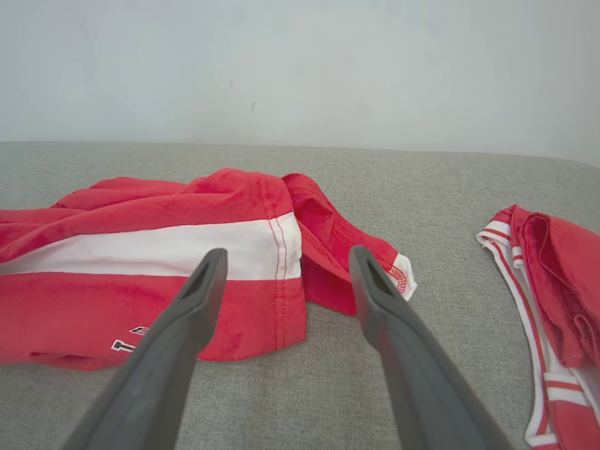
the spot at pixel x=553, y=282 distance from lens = 7.5 in
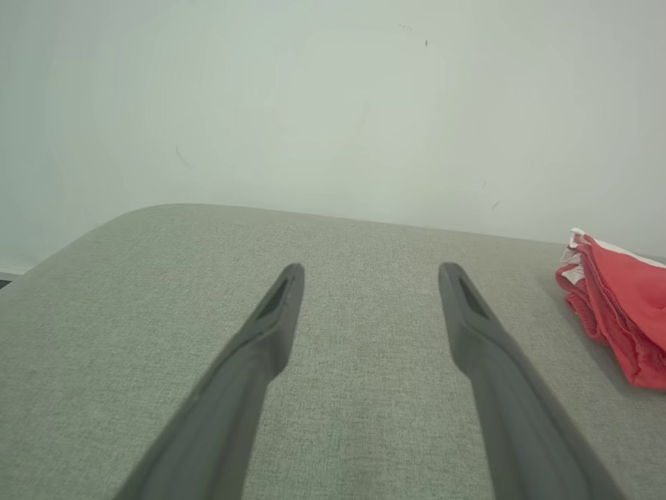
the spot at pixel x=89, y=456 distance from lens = 7.3 in
